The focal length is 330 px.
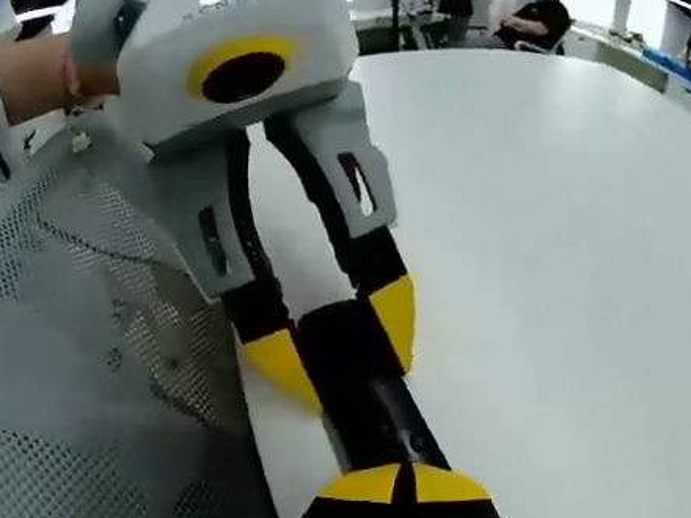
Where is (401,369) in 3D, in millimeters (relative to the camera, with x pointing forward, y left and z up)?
(148, -26, -52)

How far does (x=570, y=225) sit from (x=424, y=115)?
22.9 cm

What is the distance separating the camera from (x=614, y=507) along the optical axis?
0.265 ft

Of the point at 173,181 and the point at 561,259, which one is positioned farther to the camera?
the point at 561,259

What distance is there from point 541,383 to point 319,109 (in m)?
0.163

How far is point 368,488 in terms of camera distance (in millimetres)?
80

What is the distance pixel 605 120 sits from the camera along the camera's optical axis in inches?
13.99

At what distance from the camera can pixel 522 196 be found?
23.8 cm

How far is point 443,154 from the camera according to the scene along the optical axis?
294 millimetres

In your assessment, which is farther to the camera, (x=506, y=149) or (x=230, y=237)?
(x=506, y=149)

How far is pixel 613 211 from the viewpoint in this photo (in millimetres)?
216

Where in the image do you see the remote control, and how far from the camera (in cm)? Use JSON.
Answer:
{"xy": [368, 412], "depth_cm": 13.3}

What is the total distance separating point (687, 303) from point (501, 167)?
19.9 cm

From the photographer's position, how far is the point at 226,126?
108 millimetres

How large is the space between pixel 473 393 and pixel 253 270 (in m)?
0.115

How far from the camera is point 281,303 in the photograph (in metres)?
0.137

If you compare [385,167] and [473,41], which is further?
[473,41]

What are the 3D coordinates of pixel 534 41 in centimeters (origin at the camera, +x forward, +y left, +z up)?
(144.1, -103.3, 137.4)
